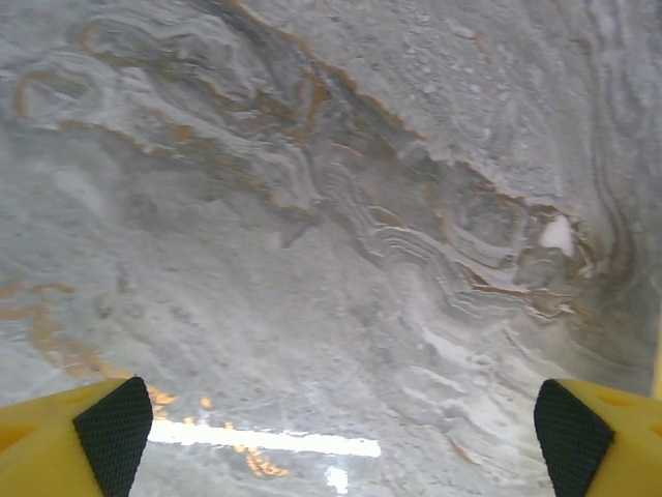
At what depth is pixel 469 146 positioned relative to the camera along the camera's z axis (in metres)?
0.174

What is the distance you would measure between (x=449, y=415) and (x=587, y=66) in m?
0.178

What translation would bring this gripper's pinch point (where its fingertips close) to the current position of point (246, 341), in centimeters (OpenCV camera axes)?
(-3.4, -0.1, 5.5)

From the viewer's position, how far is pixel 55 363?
12.7 centimetres

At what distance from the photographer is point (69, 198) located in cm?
12.5

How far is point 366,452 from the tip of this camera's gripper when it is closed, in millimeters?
92

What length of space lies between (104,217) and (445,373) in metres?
0.148

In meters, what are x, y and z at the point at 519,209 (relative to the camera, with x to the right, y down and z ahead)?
(0.085, -0.018, 0.187)

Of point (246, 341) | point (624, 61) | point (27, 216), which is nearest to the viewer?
point (27, 216)

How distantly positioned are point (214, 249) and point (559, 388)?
110mm

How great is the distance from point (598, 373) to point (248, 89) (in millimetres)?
222

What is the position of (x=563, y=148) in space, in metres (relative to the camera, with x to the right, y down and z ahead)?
(0.109, -0.048, 0.193)

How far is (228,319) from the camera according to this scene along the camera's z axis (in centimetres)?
14.5

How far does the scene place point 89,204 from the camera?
127mm

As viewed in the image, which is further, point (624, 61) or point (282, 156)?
point (624, 61)

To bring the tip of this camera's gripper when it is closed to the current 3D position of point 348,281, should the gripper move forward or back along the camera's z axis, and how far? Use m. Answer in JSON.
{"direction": "forward", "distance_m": 0.067}

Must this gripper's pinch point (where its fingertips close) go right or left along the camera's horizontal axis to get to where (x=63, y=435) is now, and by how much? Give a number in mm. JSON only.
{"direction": "left", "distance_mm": 47}

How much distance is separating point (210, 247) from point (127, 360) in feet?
0.152

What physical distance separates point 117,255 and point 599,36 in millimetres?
234

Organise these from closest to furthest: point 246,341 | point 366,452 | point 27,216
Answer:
point 27,216
point 246,341
point 366,452

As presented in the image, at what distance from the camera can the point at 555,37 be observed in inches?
7.31

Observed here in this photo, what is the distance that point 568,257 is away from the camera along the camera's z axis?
0.199 metres

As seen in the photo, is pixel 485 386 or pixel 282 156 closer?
pixel 282 156

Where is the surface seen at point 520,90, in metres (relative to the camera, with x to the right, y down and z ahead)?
(0.083, -0.071, 0.181)

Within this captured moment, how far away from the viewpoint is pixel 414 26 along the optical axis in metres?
0.161

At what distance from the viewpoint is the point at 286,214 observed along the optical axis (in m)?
0.149

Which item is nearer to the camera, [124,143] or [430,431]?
[124,143]
